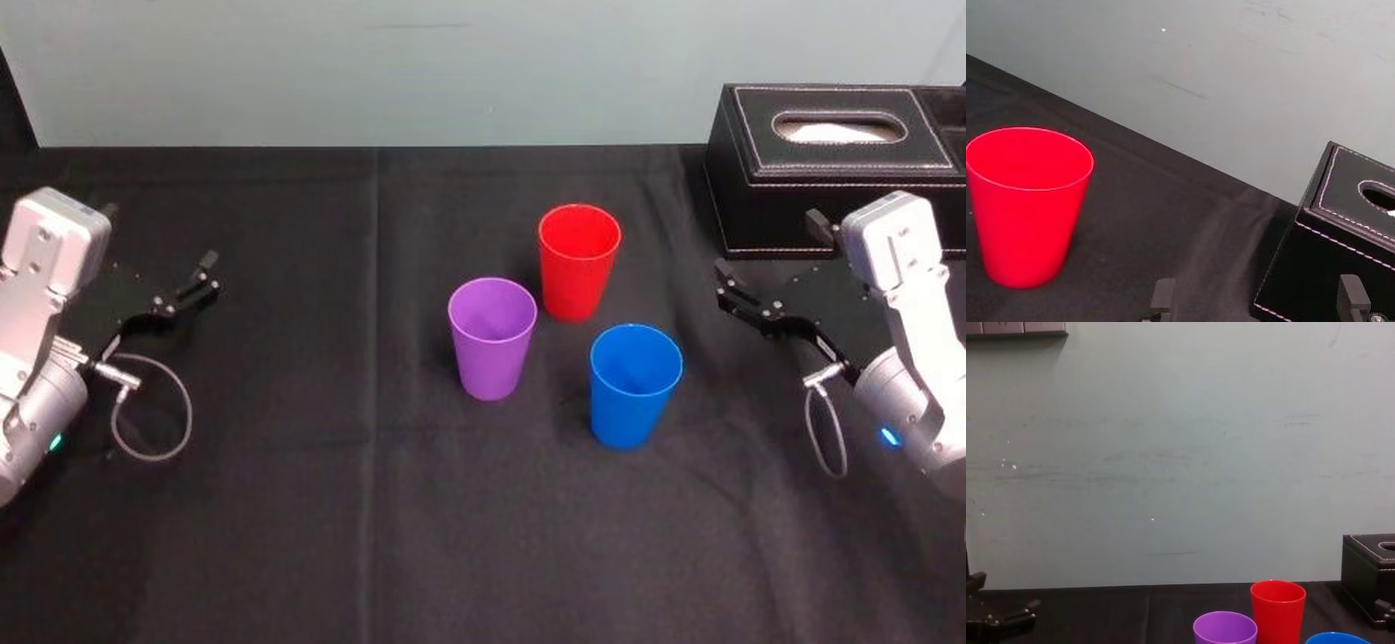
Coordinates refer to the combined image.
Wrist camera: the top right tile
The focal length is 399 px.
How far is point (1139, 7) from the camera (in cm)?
68.8
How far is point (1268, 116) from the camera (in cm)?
69.2
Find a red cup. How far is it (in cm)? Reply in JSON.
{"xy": [1028, 202], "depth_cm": 19.5}
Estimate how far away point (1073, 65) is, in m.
0.774
